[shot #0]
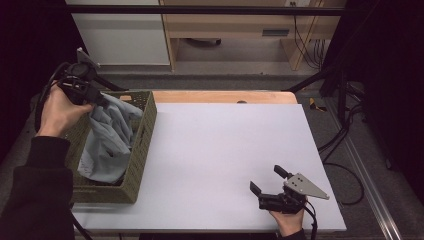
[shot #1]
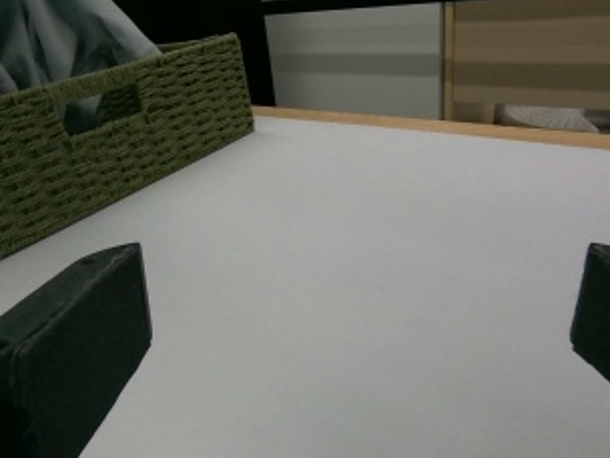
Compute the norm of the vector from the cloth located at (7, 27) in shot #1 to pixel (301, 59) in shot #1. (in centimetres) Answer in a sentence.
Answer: The distance is about 148 cm.
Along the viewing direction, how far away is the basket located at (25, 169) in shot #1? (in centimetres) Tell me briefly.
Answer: 37 cm or so.
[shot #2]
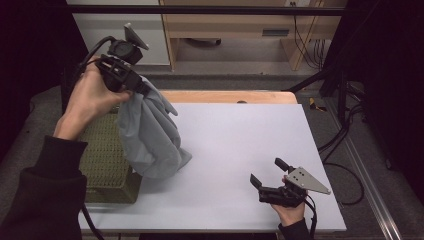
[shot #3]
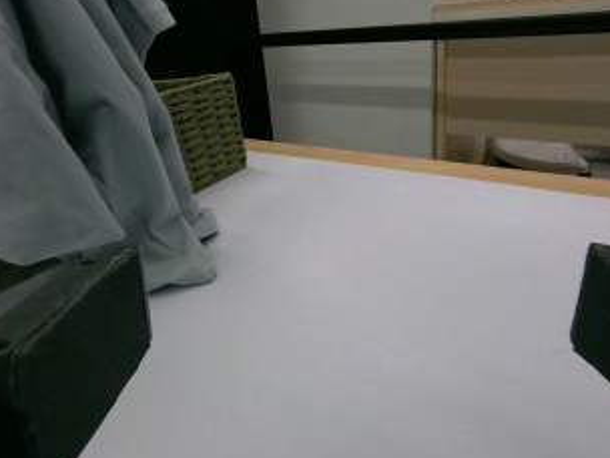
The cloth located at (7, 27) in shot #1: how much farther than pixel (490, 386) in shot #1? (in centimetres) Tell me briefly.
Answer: About 21 cm.
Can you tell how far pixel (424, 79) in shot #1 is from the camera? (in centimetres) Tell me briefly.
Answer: Estimated at 153 cm.
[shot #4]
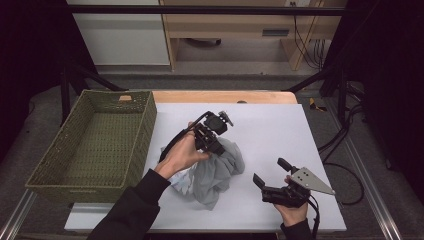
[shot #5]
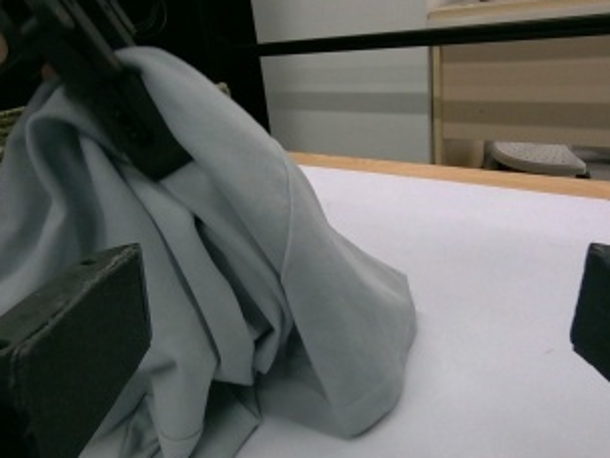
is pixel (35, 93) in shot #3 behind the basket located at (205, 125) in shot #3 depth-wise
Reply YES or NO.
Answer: NO
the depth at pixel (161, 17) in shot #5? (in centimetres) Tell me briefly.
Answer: Somewhere near 158 cm.
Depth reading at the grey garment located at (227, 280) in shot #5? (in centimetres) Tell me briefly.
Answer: Estimated at 22 cm.
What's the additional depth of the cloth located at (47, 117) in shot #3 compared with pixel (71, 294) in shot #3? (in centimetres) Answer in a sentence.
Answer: That's about 20 cm.
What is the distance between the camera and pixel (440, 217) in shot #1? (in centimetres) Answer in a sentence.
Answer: It's about 33 cm away.
